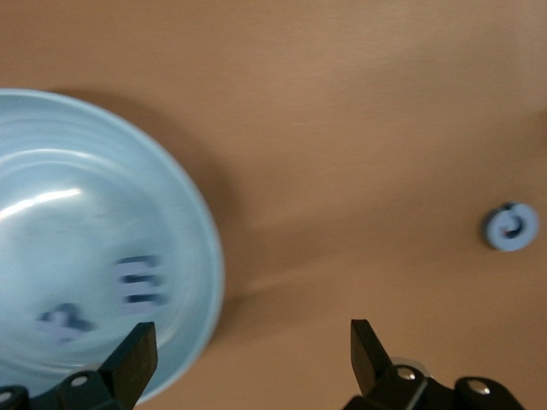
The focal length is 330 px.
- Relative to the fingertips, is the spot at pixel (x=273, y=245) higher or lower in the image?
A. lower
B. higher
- B
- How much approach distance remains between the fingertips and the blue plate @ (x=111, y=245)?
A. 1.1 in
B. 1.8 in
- B
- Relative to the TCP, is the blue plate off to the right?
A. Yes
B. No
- B
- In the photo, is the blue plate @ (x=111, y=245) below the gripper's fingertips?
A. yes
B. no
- B
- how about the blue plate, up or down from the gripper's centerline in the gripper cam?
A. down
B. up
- B
